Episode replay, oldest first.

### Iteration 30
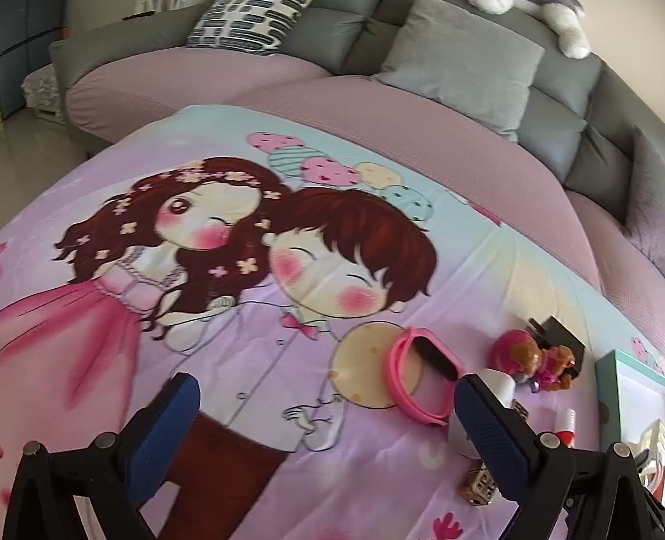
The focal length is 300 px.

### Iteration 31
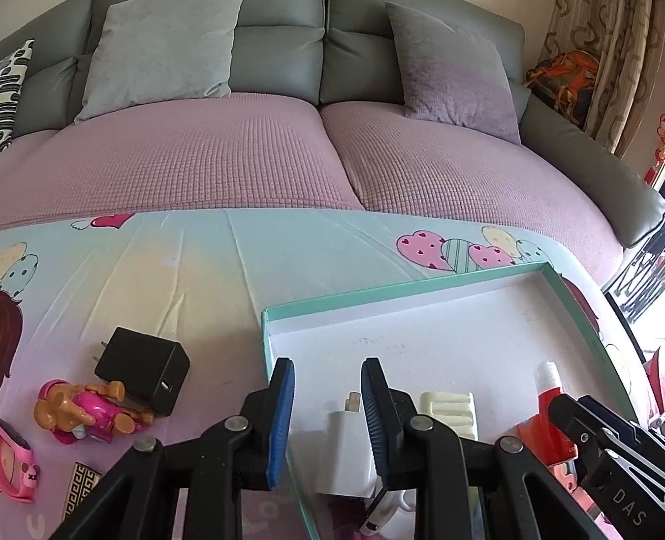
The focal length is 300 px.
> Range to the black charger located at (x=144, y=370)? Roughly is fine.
14 cm.
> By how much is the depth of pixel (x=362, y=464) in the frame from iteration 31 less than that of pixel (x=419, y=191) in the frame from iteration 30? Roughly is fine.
21 cm.
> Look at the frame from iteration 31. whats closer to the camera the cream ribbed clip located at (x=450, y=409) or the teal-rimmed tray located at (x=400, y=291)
The cream ribbed clip.
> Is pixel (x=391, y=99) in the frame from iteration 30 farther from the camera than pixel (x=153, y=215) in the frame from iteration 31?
Yes.
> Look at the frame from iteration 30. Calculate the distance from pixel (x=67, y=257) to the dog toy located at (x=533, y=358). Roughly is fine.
36 cm.
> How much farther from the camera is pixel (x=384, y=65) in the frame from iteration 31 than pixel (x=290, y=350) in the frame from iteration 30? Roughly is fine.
51 cm.
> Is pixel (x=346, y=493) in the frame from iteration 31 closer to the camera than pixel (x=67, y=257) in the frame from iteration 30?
Yes.
